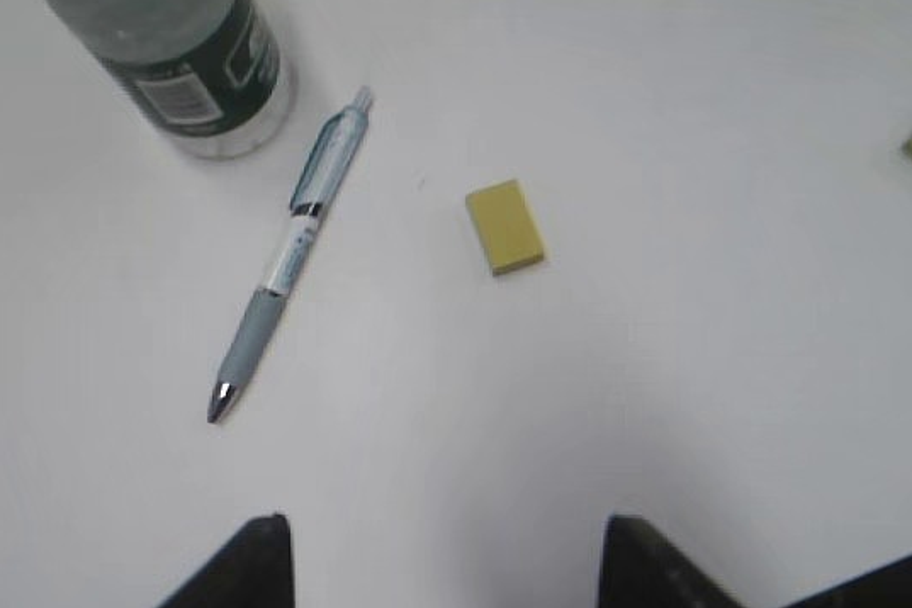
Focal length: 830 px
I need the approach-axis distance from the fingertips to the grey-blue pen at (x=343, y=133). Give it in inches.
9 in or so.
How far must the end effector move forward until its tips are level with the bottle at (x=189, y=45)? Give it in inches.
I'd say 7 in.
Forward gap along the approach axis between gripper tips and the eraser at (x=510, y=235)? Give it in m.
0.21 m from the fingertips.
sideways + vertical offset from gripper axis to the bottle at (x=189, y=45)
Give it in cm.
Move 8 cm left and 7 cm up.
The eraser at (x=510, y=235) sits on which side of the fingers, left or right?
Right, judging by the image.
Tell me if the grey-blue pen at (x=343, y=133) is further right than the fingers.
no
